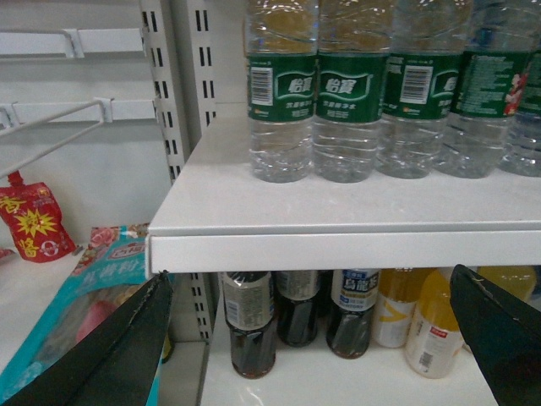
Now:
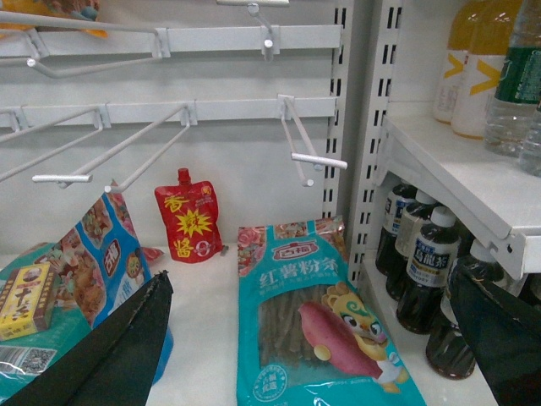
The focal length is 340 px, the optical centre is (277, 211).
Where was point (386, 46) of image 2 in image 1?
[201, 48]
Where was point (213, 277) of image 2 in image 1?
[53, 276]
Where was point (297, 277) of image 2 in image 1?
[111, 276]
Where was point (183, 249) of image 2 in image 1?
[28, 249]
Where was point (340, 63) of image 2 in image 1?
[161, 65]
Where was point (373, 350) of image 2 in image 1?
hidden
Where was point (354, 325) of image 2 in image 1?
hidden
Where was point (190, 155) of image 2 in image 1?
[29, 156]
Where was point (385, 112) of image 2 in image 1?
[214, 113]
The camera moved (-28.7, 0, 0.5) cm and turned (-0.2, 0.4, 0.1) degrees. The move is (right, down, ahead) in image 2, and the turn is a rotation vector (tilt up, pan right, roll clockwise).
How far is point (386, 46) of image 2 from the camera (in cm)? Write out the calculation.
Same point in image 1: (201, 48)
Lens distortion: small
With the camera's turn undone = (201, 48) rotated by (0.2, -0.4, -0.1) degrees = (198, 46)
Parallax in x = 198 - 386 = -188 px
Pixels from centre = 198 - 277 = -79 px
Depth = (focal length · move right - pixels from centre · move ahead) / parallax = (340 · (-28.7) - (-79) · 0.5) / (-188) = (-9758 - (-39.5)) / (-188) = -9718.5 / (-188) = 51.7 cm
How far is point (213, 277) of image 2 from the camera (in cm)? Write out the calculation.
Same point in image 1: (53, 276)
Lens distortion: small
With the camera's turn undone = (53, 276) rotated by (0.2, -0.4, -0.1) degrees = (50, 275)
Parallax in x = 50 - 213 = -163 px
Pixels from centre = 50 - 277 = -227 px
Depth = (focal length · move right - pixels from centre · move ahead) / parallax = (340 · (-28.7) - (-227) · 0.5) / (-163) = (-9758 - (-113.5)) / (-163) = -9644.5 / (-163) = 59.2 cm
